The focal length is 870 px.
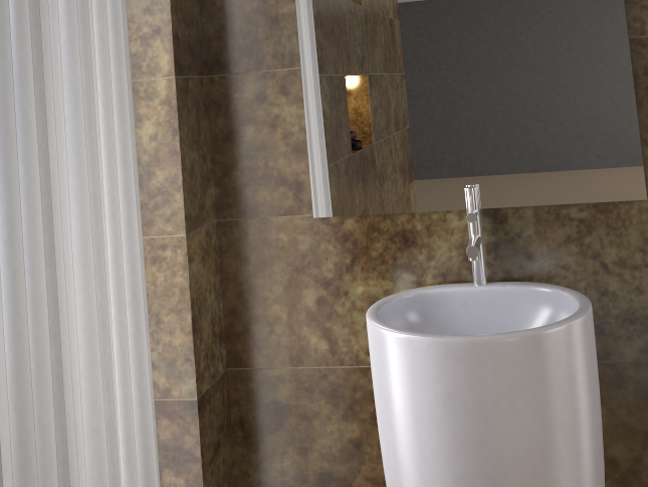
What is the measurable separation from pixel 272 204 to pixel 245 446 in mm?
580

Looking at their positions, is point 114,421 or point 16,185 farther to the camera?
point 114,421

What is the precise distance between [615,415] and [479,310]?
373 millimetres

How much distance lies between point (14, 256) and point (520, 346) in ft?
2.95

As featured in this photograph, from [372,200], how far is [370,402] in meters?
0.47

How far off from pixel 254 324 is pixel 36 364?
0.93 metres

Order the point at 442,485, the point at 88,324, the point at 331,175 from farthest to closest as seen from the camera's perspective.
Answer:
the point at 331,175 → the point at 442,485 → the point at 88,324

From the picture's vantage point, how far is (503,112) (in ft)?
6.58

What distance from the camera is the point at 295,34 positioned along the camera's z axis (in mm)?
2086

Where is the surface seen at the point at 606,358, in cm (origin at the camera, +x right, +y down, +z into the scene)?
(63, 25, 207)

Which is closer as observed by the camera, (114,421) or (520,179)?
(114,421)

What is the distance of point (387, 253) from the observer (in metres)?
2.14

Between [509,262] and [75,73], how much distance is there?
110cm

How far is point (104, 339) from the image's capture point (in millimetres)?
1558

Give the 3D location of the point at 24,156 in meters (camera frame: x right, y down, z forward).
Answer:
(-0.44, -0.13, 1.30)

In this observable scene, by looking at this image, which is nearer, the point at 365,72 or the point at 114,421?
the point at 114,421

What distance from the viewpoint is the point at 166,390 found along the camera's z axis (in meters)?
2.10

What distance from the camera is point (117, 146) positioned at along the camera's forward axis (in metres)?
1.62

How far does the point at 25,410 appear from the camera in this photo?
4.31 feet

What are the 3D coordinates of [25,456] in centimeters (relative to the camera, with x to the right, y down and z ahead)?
(-41, 28, 132)

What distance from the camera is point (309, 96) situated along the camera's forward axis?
210cm

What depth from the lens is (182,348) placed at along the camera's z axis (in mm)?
2073

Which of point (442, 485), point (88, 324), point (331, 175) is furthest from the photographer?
point (331, 175)
